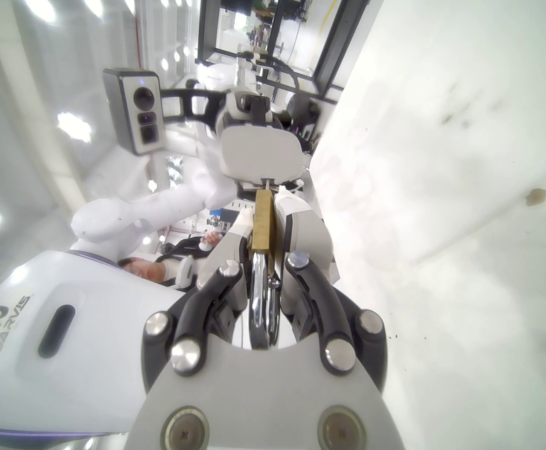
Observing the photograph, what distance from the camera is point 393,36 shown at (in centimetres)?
29.8

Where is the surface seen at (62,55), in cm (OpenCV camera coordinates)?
(-314.7, -242.9, 271.4)

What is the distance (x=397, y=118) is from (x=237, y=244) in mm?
294

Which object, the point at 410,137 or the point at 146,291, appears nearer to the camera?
the point at 410,137

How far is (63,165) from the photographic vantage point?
3236 millimetres

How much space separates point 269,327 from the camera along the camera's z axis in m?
0.09

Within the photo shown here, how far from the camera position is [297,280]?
0.252ft

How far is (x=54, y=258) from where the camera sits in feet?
1.04

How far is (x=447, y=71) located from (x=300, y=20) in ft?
16.45

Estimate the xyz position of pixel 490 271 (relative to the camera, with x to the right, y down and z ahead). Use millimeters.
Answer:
(169, 42, 147)

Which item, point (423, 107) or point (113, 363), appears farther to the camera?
point (113, 363)

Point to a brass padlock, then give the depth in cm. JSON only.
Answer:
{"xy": [264, 222], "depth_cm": 9.6}

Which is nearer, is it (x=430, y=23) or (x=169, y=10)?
(x=430, y=23)

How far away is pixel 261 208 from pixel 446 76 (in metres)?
0.26

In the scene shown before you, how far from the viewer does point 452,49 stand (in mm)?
197

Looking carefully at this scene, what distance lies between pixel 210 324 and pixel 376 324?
0.06 metres

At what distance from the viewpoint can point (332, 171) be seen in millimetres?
443

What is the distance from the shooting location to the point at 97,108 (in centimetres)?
363.7
